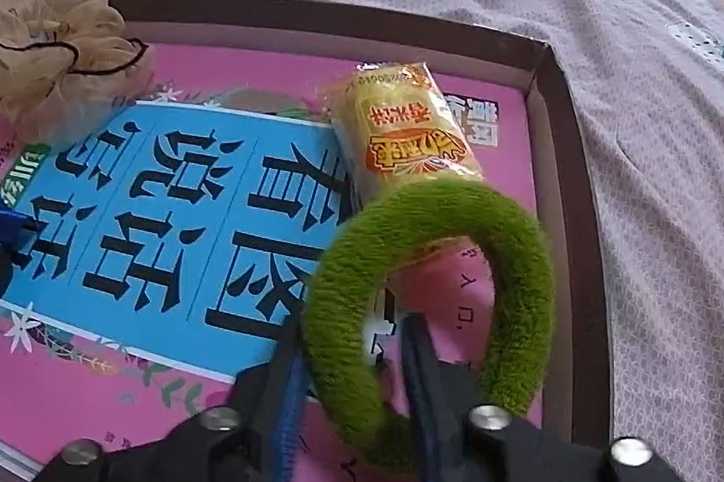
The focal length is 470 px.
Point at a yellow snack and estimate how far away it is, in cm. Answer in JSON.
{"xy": [399, 134], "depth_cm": 16.2}
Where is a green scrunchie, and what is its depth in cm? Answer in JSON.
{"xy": [411, 216], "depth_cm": 11.6}
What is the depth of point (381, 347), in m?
0.143
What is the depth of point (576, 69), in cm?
23.7
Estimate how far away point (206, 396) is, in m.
0.129
